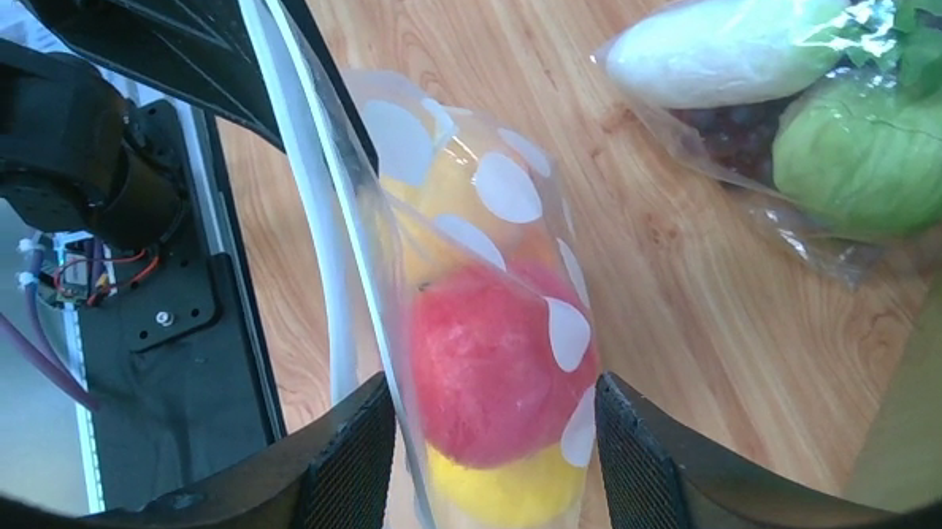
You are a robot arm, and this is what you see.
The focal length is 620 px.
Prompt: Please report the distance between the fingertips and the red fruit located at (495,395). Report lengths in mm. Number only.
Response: 63

